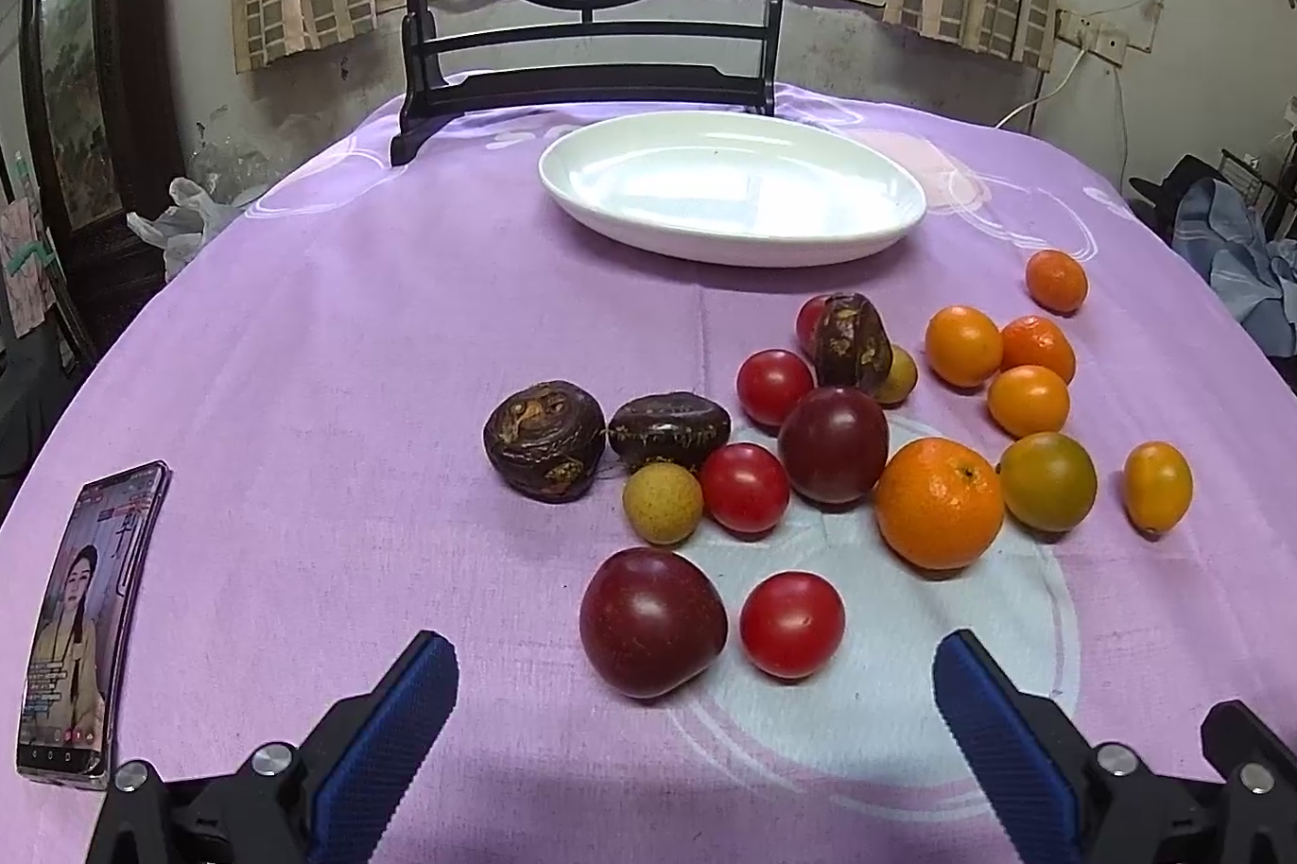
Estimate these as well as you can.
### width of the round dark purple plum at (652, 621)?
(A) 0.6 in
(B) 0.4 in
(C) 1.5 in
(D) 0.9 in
(C)

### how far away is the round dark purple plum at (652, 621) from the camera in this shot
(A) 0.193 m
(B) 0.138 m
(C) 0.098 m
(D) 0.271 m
(B)

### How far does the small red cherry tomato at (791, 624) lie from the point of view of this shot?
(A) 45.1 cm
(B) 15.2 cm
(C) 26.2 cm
(B)

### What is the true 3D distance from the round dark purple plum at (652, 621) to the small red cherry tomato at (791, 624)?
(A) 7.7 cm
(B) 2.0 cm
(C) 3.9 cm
(C)

